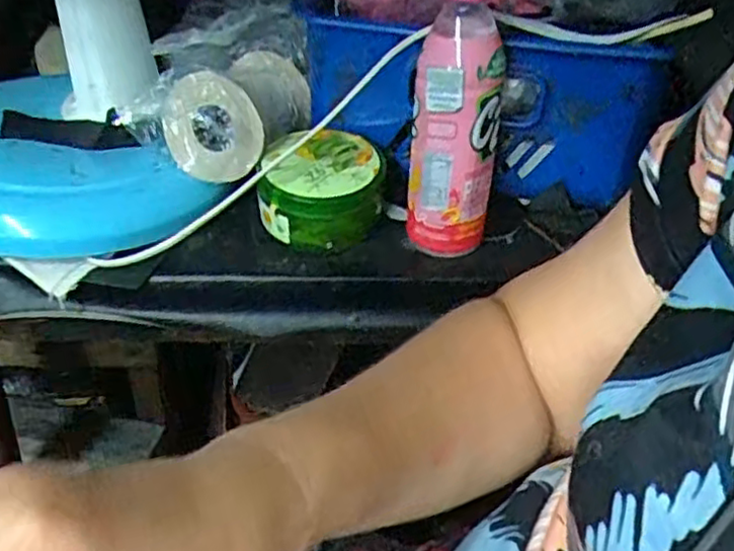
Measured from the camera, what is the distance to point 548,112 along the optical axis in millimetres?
554

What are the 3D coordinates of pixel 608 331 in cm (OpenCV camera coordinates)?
(10.0, 2.3, 29.7)

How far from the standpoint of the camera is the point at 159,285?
1.783 feet

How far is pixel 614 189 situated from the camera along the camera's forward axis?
0.59m

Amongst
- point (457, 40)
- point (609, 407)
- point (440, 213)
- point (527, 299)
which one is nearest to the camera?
point (609, 407)

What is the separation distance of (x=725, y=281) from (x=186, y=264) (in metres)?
0.41

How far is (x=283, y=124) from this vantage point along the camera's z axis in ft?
1.98

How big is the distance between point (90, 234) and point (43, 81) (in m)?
0.26

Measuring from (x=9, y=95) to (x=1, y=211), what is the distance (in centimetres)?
20.8

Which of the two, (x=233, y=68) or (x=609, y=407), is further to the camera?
(x=233, y=68)

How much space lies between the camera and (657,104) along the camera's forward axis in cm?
56.0

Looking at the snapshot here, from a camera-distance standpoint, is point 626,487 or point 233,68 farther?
point 233,68

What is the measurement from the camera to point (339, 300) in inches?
21.52

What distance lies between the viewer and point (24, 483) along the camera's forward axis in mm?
178

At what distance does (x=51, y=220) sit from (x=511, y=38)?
36.4 centimetres

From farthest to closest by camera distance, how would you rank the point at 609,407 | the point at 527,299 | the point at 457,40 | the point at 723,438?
the point at 457,40 → the point at 527,299 → the point at 609,407 → the point at 723,438

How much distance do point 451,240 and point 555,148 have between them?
0.381ft

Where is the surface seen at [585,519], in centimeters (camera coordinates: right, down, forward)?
(7.1, 7.9, 23.2)

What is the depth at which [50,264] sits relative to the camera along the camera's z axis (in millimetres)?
529

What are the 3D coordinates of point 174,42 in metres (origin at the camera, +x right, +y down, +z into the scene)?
(-0.172, -0.209, 0.623)

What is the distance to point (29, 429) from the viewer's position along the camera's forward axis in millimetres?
841

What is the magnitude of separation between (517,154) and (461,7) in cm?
15.7

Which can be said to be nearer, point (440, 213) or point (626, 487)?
point (626, 487)
